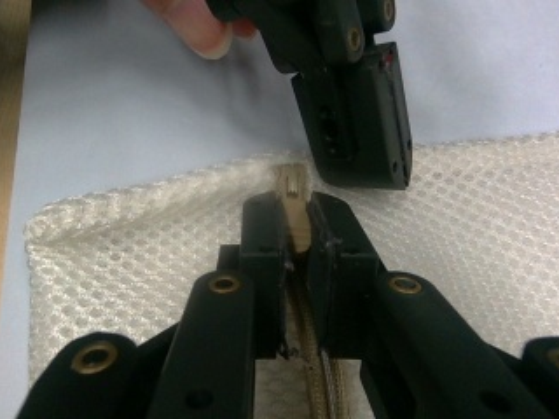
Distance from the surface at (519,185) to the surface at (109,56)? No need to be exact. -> 6 inches
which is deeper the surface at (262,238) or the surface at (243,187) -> The surface at (243,187)
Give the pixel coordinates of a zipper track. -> (317,367)
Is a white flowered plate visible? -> No
